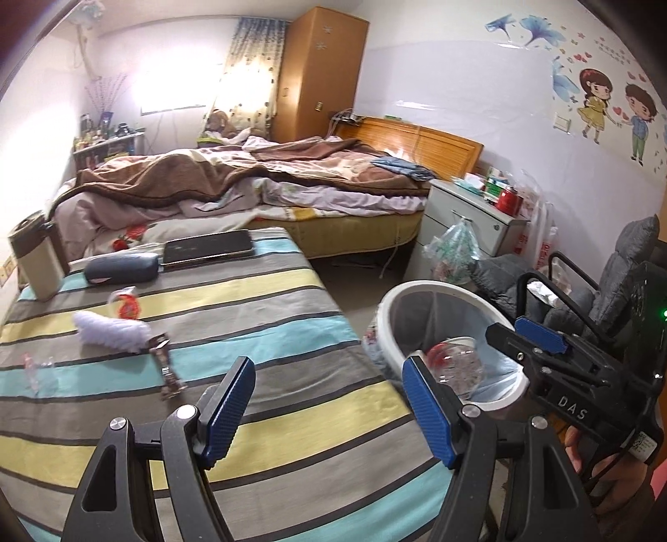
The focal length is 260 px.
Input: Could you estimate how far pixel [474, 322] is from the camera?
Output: 39.3 centimetres from the camera.
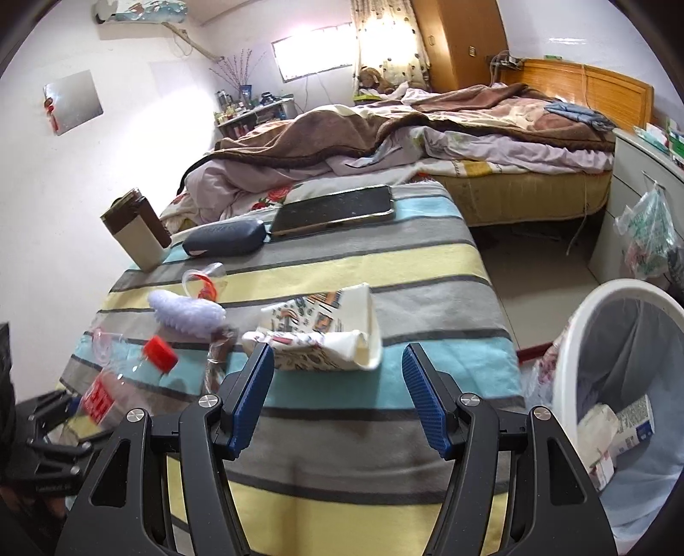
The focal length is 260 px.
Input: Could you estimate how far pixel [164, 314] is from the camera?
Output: 22.2 centimetres from the camera.
